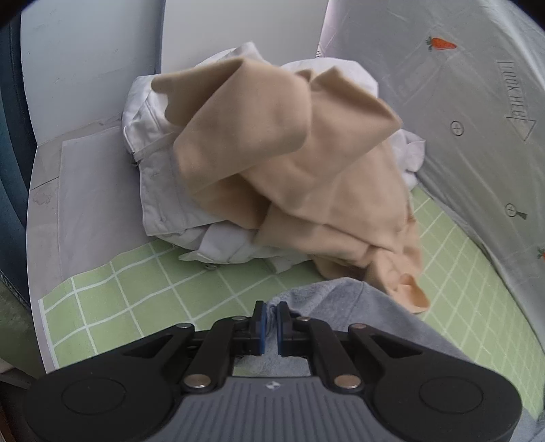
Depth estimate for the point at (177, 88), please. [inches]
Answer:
5.2 inches
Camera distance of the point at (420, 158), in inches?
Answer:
16.8 inches
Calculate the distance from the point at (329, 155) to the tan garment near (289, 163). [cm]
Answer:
2.8 centimetres
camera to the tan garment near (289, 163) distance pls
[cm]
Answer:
16.2 centimetres
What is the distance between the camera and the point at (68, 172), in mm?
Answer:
283 millimetres
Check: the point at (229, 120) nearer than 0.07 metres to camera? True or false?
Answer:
false
